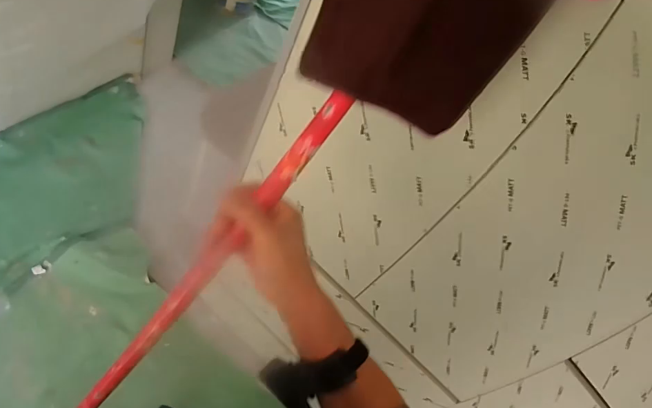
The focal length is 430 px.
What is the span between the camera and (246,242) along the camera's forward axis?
0.393m

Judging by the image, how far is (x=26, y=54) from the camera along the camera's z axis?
1.275 metres

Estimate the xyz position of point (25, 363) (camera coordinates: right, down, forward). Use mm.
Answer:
(-991, 561, 1102)

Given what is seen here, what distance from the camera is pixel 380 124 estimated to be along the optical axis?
674 millimetres

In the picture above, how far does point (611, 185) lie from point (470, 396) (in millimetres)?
601

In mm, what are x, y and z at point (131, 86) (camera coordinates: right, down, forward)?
(-999, -624, 2000)

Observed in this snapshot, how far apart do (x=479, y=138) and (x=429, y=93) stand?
204 millimetres

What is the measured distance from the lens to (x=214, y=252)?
39.8 cm

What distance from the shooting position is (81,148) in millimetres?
1624

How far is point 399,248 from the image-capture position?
2.584ft

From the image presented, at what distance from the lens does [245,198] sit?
1.253 feet

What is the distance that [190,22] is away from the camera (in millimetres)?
2415

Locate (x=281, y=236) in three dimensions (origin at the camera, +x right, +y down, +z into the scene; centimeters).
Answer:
(-4.0, 2.9, 38.4)

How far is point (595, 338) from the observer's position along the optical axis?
0.599m

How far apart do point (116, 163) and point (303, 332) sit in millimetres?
1582
